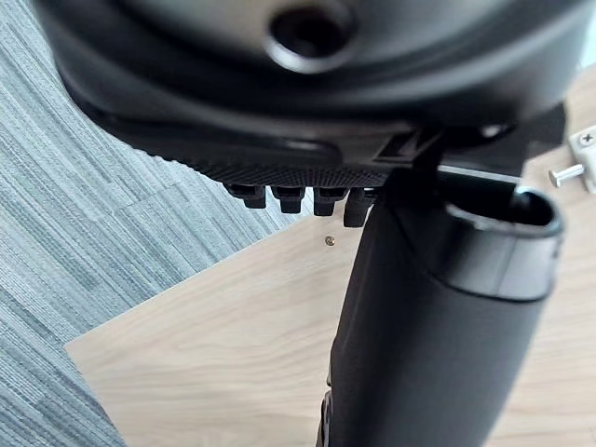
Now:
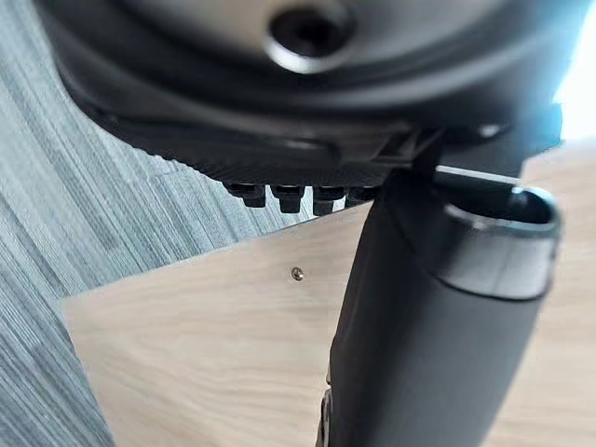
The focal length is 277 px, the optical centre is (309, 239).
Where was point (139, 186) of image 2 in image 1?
[106, 222]
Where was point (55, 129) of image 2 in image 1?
[8, 182]
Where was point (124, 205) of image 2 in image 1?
[95, 243]
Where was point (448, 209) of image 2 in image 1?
on the gripper
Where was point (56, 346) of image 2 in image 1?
[61, 396]
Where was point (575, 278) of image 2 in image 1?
hidden
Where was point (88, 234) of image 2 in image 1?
[67, 278]
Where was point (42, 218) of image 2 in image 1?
[17, 272]
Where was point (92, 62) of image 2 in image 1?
on the gripper
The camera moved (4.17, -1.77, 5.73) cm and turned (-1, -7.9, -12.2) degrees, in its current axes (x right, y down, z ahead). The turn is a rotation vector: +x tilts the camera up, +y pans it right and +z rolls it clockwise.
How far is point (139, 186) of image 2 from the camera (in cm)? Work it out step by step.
Match in image 1: (106, 222)
Lens distortion: small
Corrected for the turn = (106, 222) rotated by (1, 7.9, 12.2) degrees = (167, 183)
Shift in x = 167 - 139 = 28 px
Pixels from centre = 167 - 309 = -142 px
Depth = (focal length * move right - pixels from centre * move ahead) / shift = (277 * 4.17 - (-142) * 5.73) / 28 = (1155.09 - (-813.66)) / 28 = 1968.75 / 28 = 70.3 cm
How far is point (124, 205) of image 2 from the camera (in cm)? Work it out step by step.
Match in image 1: (95, 243)
Lens distortion: small
Corrected for the turn = (95, 243) rotated by (1, 7.9, 12.2) degrees = (154, 200)
Shift in x = 154 - 124 = 30 px
Pixels from centre = 154 - 309 = -155 px
Depth = (focal length * move right - pixels from centre * move ahead) / shift = (277 * 4.17 - (-155) * 5.73) / 30 = (1155.09 - (-888.15)) / 30 = 2043.24 / 30 = 68.1 cm
